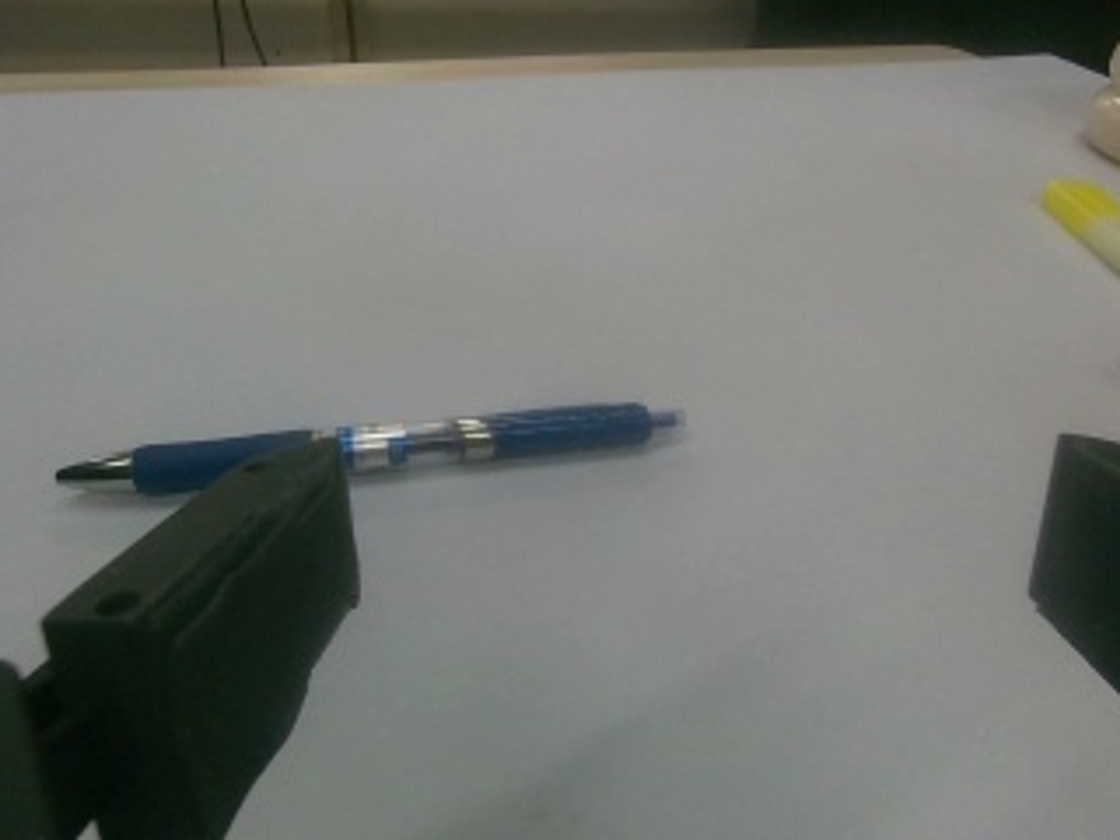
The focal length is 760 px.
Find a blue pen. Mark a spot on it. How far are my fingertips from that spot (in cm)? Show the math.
Where the fingertips would meet: at (685, 470), depth ≈ 11.4 cm
Blue pen: at (162, 467), depth ≈ 17.4 cm
Forward = object depth - fingertip depth = 17.4 - 11.4 = 6.0 cm
Right of the fingertips ≈ -11.5 cm
Down from the fingertips ≈ 0.3 cm
Total distance = √(forward² + right² + down²) = √(6.0² + (-11.5)² + 0.3²) = 13.0 cm
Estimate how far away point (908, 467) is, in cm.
22.0
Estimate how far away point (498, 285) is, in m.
0.265
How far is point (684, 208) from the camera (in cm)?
32.8
